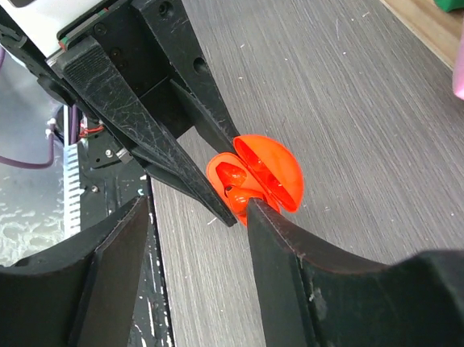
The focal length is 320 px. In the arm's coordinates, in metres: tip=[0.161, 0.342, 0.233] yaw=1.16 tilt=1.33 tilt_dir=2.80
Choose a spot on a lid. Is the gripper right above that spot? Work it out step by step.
Lid: at (273, 165)
Going straight down, the gripper lands at: (252, 267)
Gap right in the image ≈ 0.037 m
Gap up in the image ≈ 0.016 m
Image right, in the arm's axes = (cos(yaw), sin(yaw)) = (cos(1.16), sin(1.16)) = (0.399, 0.917)
Image up, in the arm's axes = (-sin(yaw), cos(yaw)) = (-0.917, 0.399)
Move = gap right × image right + gap up × image up = 0.037 × (0.399, 0.917) + 0.016 × (-0.917, 0.399) = (0.000, 0.040) m
New position = tip + move = (0.161, 0.342) + (0.000, 0.040) = (0.161, 0.382) m
Distance to move = √(0.000² + 0.040²) = 0.040 m
Lined up (within 0.02 m)? 0.040 ≥ 0.02, so no
